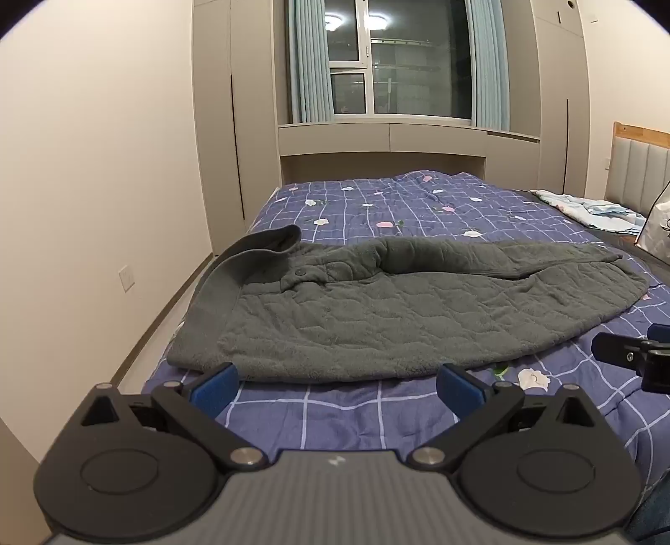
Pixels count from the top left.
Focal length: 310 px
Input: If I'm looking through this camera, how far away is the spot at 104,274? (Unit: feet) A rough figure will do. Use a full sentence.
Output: The estimated depth of the spot at 104,274 from the camera is 3 feet.
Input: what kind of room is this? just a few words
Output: a bedroom
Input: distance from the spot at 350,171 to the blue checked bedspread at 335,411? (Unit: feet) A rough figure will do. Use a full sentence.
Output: Taking depth into account, the spot at 350,171 and the blue checked bedspread at 335,411 are 7 feet apart.
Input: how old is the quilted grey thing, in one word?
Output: unknown
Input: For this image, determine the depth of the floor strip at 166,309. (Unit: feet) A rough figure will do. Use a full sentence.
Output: The z-distance from the camera to the floor strip at 166,309 is 5 feet.
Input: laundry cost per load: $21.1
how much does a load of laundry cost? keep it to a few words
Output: $21.1 per load
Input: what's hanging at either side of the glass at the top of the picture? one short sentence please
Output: those are light blue curtains.
